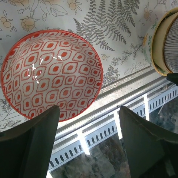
The camera is separated from point (68, 30) by 23.1 cm.
The z-distance from the camera to the pink-red bowl near (51, 74) is 21.6 cm.
The z-distance from the camera to point (165, 68) is 24.6 cm.
Point (167, 62) sits deeper in the scene than point (8, 74), by 7.5 cm.
Seen from the camera, point (55, 87) lies at a depth of 22.2 cm.
From the lens, point (105, 41) is about 26.5 cm away.
Point (165, 42) sits 22.8 cm from the camera.
